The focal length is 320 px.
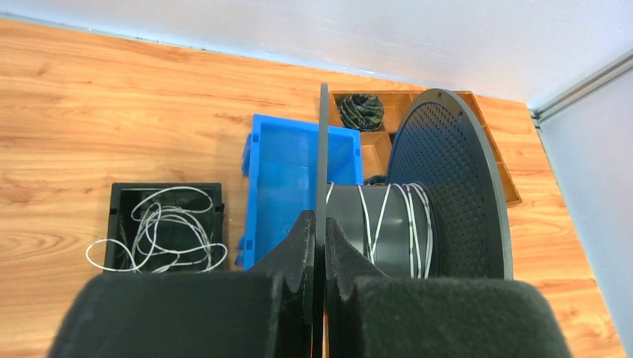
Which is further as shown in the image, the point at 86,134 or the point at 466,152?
the point at 86,134

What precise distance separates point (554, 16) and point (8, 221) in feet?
2.963

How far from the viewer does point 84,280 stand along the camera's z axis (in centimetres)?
38.5

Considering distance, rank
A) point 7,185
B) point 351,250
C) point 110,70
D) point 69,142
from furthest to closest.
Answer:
point 110,70, point 69,142, point 7,185, point 351,250

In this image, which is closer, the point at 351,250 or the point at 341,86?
the point at 351,250

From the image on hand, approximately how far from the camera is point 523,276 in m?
0.615

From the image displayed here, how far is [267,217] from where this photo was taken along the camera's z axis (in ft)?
1.599

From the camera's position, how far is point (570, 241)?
69.5 cm

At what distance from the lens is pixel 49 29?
489 millimetres

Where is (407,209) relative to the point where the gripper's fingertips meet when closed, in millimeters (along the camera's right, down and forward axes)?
(45, -4, 18)

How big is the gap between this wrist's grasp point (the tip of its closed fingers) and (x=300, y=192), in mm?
374

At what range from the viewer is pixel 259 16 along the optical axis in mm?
531

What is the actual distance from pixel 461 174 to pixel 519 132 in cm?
77.5

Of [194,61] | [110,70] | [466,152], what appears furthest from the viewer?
[194,61]

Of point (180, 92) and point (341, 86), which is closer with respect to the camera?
point (180, 92)

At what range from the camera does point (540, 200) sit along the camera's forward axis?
0.713 m

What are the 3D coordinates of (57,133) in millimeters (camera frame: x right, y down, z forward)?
(-363, -66, 436)

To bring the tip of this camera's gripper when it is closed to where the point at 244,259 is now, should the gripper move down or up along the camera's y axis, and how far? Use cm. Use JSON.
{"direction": "down", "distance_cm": 6.5}

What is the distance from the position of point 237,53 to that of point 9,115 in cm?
34.3

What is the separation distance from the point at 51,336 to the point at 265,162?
33.7cm

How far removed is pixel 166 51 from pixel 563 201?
2.910 feet

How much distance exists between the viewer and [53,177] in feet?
1.361

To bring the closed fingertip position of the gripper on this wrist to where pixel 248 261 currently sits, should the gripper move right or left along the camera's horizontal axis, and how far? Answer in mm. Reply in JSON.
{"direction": "left", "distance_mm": 79}

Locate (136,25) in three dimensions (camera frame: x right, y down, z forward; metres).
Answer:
(-0.306, -0.258, 0.525)

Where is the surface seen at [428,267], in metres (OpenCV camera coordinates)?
(0.051, 0.041, 0.156)

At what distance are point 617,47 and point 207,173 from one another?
2.840ft

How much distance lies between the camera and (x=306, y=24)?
55.7 centimetres
